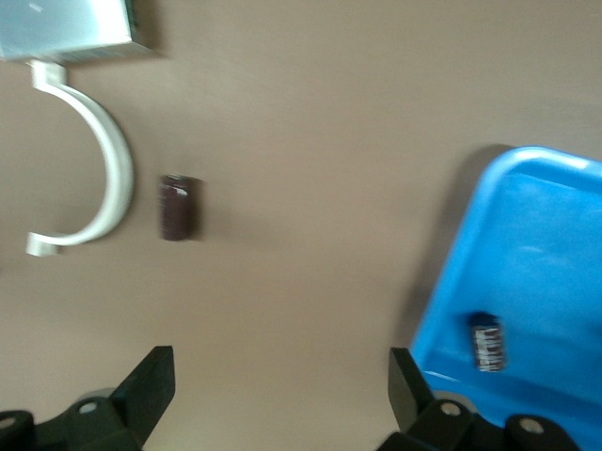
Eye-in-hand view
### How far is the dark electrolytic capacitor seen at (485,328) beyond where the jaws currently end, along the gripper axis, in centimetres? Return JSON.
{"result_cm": 16}

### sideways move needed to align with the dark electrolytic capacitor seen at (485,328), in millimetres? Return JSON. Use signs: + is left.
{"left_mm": -175}

